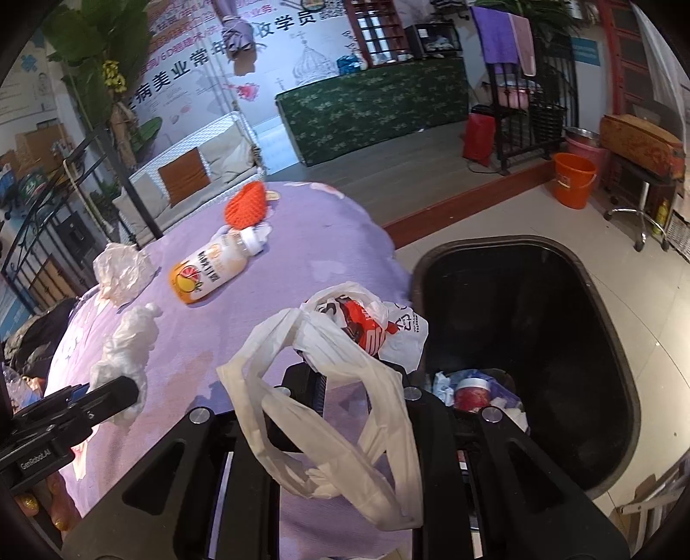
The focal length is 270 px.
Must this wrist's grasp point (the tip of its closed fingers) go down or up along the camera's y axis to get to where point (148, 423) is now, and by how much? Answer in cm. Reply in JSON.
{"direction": "down", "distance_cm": 10.7}

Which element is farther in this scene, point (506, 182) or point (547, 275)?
point (506, 182)

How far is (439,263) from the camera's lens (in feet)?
0.96

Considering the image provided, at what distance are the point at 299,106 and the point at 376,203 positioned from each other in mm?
1286

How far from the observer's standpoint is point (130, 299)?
0.39m

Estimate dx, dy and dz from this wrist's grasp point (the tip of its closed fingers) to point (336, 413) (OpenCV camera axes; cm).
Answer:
(-0.9, 5.2, 3.1)

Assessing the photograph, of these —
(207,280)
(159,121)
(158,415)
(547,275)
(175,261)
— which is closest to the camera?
(158,415)

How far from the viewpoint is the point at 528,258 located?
269 millimetres

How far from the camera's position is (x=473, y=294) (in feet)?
1.06

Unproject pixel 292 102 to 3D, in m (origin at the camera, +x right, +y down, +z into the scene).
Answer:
(-0.469, -1.479, 1.840)

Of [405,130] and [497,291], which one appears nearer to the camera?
[497,291]

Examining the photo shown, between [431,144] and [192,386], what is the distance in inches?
85.33

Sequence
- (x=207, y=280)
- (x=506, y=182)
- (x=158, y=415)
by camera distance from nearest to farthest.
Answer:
(x=158, y=415) → (x=207, y=280) → (x=506, y=182)

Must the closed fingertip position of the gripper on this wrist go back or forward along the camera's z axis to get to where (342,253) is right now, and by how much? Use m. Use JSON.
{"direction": "forward", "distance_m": 0.136}

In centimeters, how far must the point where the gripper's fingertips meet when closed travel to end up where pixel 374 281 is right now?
11.4

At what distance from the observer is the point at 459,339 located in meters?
0.38

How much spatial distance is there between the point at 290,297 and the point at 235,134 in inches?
69.92

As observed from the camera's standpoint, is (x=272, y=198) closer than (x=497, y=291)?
No

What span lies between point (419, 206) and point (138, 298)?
1.20 meters

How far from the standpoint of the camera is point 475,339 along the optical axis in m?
0.38

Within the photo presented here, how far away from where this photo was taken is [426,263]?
0.924ft

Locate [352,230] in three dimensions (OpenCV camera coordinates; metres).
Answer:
(0.004, -0.055, 0.297)

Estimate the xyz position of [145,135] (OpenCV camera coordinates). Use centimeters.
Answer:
(-202.1, -143.6, 176.8)

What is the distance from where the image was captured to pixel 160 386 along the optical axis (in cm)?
21.2

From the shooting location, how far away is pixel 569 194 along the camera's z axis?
3.445ft

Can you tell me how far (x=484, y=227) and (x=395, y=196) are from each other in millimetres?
504

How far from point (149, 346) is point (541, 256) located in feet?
1.26
